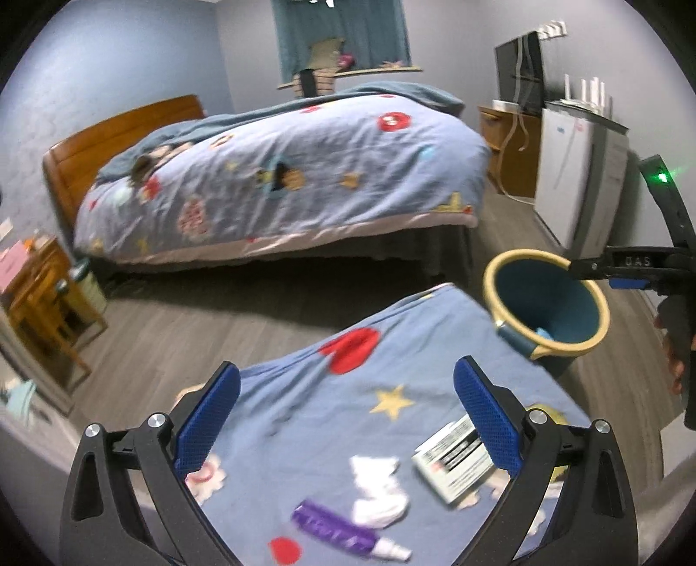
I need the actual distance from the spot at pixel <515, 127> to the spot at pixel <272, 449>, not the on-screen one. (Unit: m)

1.620 m

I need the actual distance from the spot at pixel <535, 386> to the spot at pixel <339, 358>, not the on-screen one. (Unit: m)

0.286 m

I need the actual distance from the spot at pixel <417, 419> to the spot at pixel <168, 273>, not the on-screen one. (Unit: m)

1.289 m

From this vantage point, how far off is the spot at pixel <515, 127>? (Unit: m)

1.026 m

